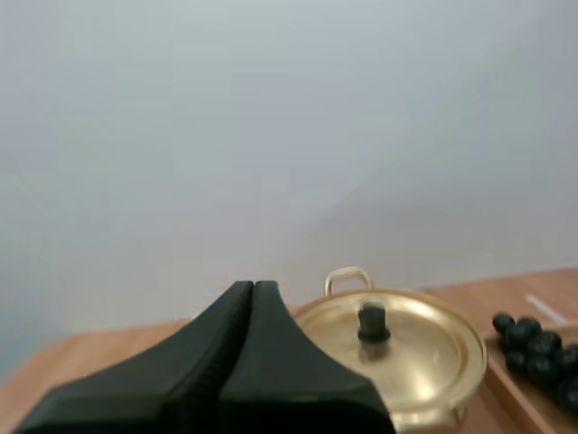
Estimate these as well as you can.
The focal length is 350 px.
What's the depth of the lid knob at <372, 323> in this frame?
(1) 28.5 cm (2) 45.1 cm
1
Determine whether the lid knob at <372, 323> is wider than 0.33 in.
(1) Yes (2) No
1
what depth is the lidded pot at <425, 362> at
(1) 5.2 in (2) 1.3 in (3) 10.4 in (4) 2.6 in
3
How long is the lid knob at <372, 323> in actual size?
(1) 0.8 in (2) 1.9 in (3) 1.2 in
3
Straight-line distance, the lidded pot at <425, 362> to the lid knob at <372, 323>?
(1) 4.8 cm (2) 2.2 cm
1
